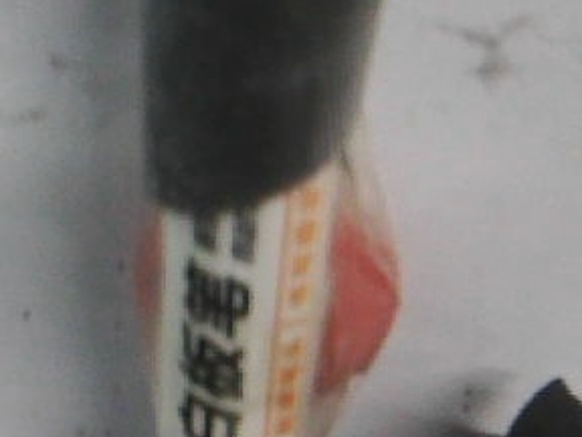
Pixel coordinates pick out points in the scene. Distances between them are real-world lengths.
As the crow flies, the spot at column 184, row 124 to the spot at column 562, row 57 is five centimetres.
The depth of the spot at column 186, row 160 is eight centimetres.
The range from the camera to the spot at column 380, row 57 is eleven centimetres.
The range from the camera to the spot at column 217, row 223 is eight centimetres.
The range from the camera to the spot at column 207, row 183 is eight centimetres.
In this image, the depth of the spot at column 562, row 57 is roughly eleven centimetres.
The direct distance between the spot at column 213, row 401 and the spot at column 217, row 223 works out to two centimetres.
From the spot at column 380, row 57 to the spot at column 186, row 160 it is three centimetres.
